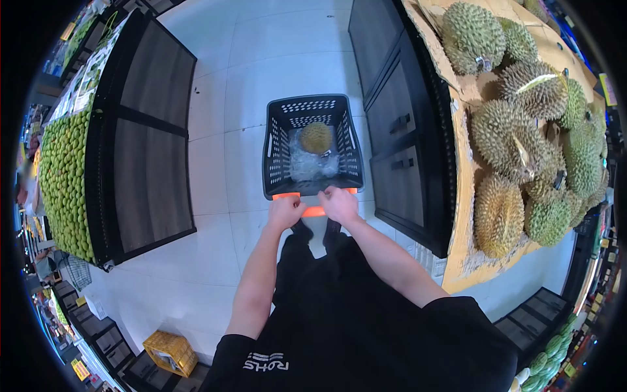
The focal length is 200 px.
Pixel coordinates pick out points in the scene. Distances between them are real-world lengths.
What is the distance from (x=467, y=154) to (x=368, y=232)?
0.32 meters

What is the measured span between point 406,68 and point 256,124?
1044 millimetres

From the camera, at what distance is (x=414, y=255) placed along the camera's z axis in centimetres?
132.9

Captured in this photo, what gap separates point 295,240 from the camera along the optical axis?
117.3 centimetres

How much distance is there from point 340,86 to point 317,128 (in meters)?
0.45

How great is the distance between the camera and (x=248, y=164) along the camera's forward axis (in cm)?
131.2

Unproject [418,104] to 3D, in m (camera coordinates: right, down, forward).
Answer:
(0.321, -0.320, 0.566)

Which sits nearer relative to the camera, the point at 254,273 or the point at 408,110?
the point at 254,273

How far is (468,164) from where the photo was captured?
393 millimetres

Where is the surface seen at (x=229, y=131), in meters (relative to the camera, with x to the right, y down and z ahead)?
(-0.664, -0.489, 1.265)

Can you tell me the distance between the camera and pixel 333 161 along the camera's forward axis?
3.853ft

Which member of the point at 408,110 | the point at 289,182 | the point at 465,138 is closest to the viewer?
the point at 465,138

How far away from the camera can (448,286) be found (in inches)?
17.09

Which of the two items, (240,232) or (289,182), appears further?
(240,232)

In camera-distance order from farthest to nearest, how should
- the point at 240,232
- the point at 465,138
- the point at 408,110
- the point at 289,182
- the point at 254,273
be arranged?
the point at 240,232 → the point at 289,182 → the point at 408,110 → the point at 465,138 → the point at 254,273

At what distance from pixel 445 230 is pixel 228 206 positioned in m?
1.30

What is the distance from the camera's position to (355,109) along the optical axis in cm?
125.3

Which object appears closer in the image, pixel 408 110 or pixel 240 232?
pixel 408 110

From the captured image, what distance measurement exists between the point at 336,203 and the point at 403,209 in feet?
1.57

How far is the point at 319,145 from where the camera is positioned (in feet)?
3.58

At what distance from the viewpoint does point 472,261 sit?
0.41m

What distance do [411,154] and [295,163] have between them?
0.72 meters

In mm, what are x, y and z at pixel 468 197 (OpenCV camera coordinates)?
(357, -6, 398)
